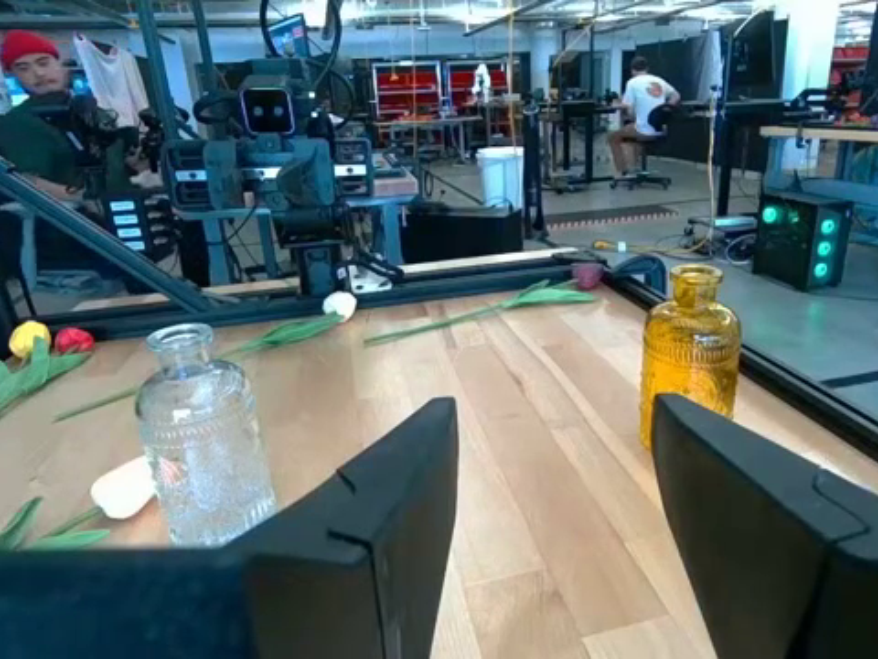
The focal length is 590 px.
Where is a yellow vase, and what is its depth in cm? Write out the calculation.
Position in the image: (692, 326)
Endpoints: (645, 354), (738, 359)
Size in pixels = sqrt((738 - 645)**2 + (359 - 354)**2) = 93 px
Actual size ~ 5.8 cm
Distance from the camera = focal length * actual size / size in pixels = 590 * 5.8 / 93 = 36.8 cm
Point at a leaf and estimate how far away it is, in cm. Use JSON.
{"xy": [8, 533], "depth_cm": 37.2}
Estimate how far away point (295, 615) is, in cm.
4.2
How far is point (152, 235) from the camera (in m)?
2.008
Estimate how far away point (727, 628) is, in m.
0.077
